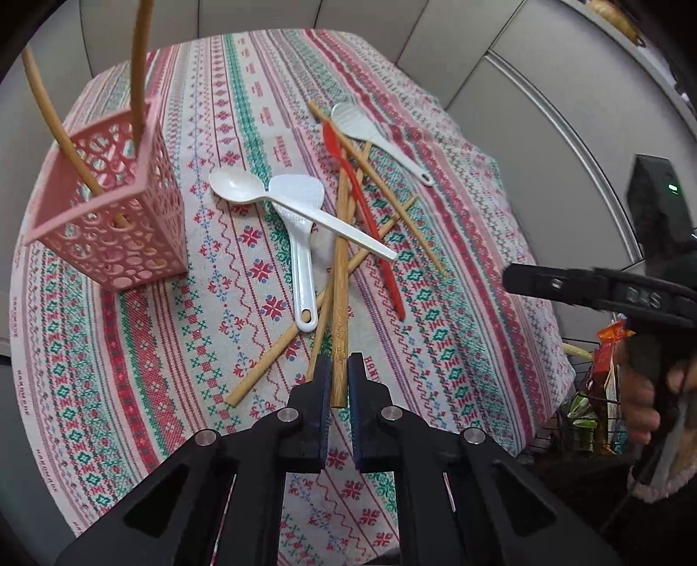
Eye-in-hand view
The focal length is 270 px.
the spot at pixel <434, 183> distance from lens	26.4 cm
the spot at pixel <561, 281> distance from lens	11.2 cm
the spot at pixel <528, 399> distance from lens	22.0 cm
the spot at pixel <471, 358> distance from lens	21.4 cm
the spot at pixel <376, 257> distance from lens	21.6 cm
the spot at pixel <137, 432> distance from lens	12.7 cm
